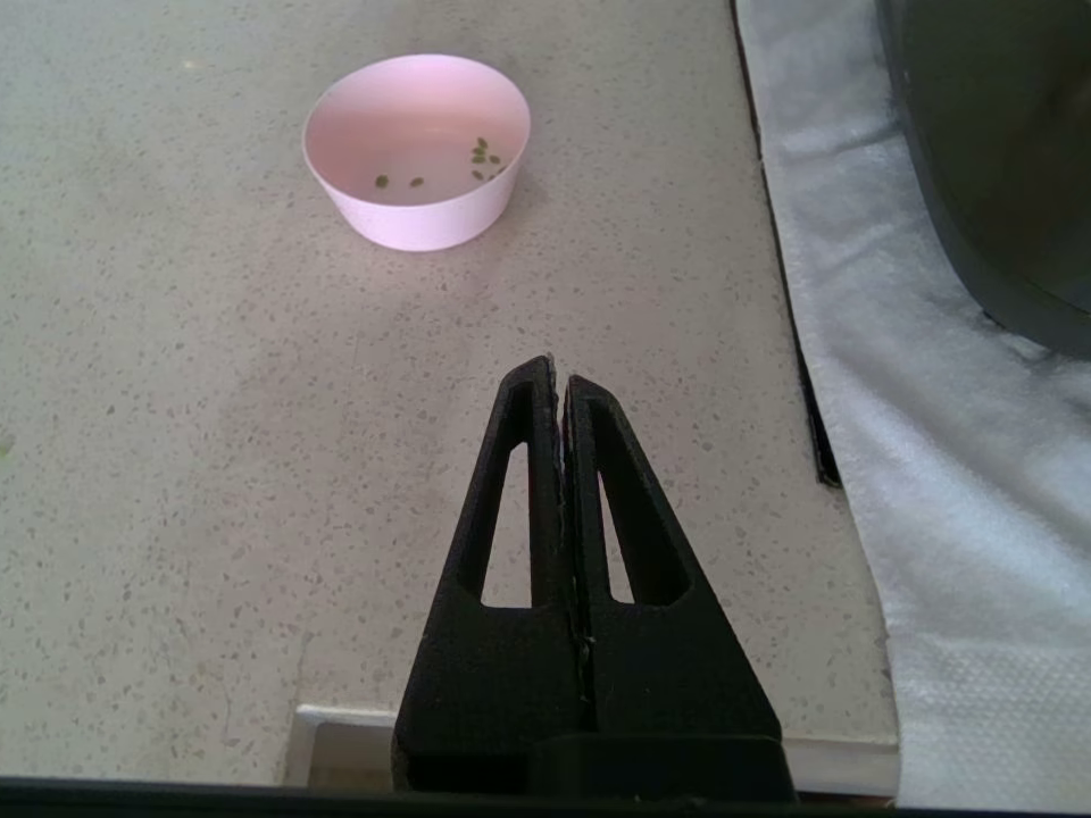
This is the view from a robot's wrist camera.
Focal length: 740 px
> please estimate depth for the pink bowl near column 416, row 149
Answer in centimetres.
44.8 centimeters
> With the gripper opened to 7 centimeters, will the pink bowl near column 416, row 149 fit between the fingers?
no
